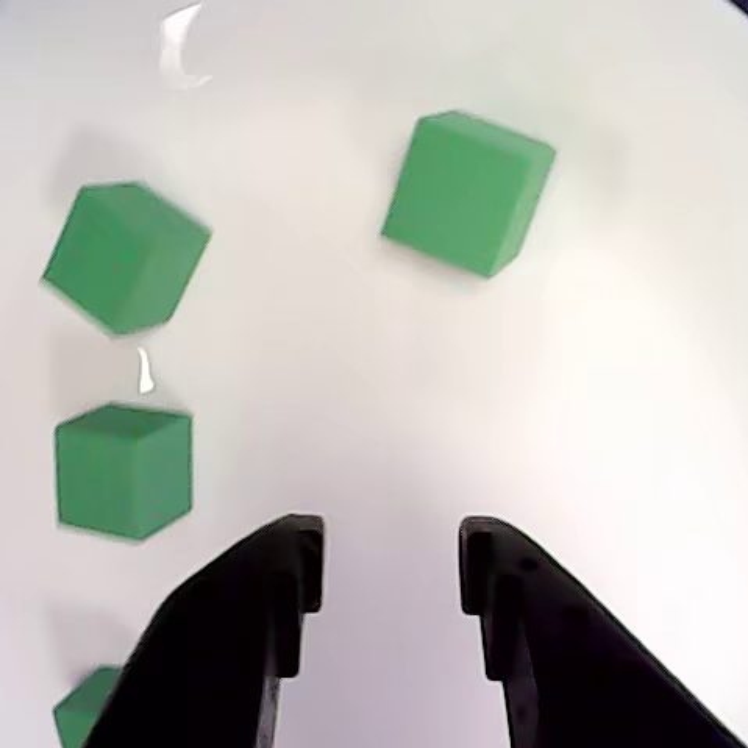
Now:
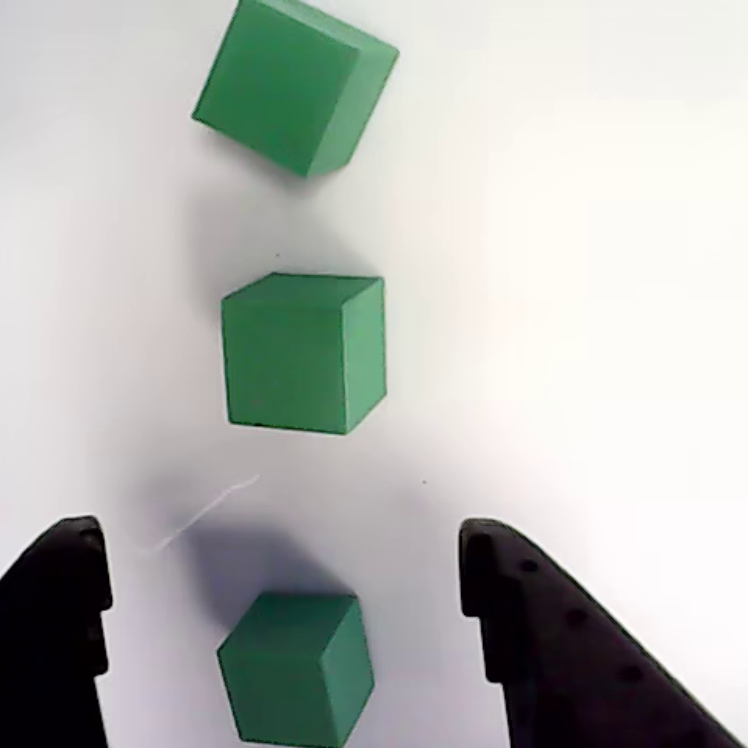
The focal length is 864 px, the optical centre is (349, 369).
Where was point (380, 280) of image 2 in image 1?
[187, 418]
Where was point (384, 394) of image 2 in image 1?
[189, 508]
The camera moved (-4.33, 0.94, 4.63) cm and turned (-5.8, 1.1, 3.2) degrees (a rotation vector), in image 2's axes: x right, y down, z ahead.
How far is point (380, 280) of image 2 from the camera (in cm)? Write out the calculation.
Same point in image 1: (187, 418)
Lens distortion: small
With the camera's turn undone = (187, 418) rotated by (5.8, -1.1, -3.2) degrees = (171, 340)
Parallax in x = 171 - 380 = -209 px
Pixels from centre = 171 - 349 = -178 px
Depth = (focal length × move right - pixels from centre × move ahead) / parallax = (864 × (-4.33) - (-178) × 4.63) / (-209) = (-3741.12 - (-824.14)) / (-209) = -2916.98 / (-209) = 14.0 cm
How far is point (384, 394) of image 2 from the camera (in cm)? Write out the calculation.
Same point in image 1: (189, 508)
Lens distortion: small
With the camera's turn undone = (189, 508) rotated by (5.8, -1.1, -3.2) degrees = (179, 429)
Parallax in x = 179 - 384 = -205 px
Pixels from centre = 179 - 349 = -170 px
Depth = (focal length × move right - pixels from centre × move ahead) / parallax = (864 × (-4.33) - (-170) × 4.63) / (-205) = (-3741.12 - (-787.1)) / (-205) = -2954.02 / (-205) = 14.4 cm
